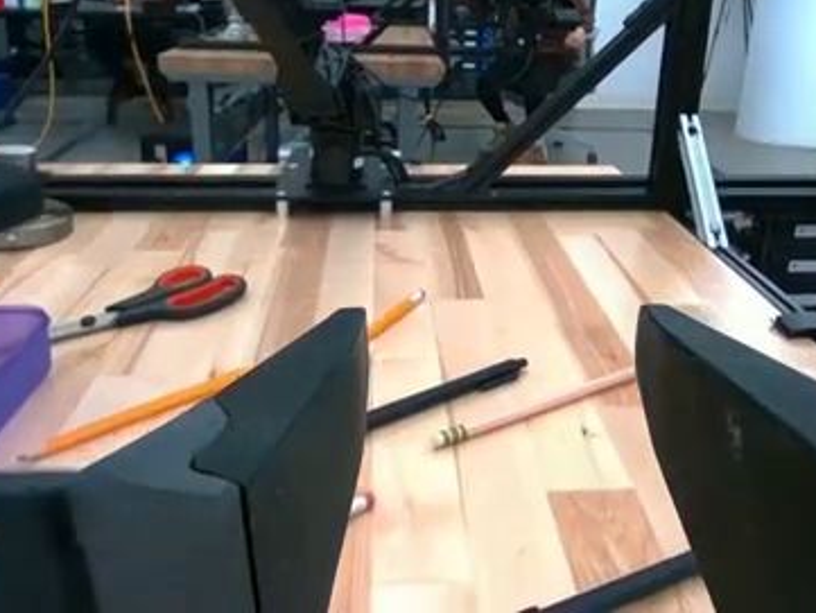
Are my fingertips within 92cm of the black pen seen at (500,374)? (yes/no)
yes
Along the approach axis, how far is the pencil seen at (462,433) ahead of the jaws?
around 25.3cm
